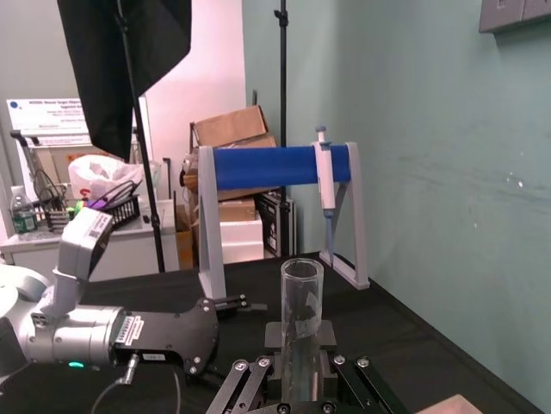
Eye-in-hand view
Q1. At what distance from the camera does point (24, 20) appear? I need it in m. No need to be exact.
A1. 2.3

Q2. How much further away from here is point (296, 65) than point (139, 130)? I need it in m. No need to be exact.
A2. 0.6

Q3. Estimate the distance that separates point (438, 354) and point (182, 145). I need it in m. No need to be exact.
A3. 2.5

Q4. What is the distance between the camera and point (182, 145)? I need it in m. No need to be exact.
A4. 2.7

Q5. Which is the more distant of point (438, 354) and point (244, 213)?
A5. point (244, 213)

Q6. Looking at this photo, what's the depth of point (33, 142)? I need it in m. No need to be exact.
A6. 1.5

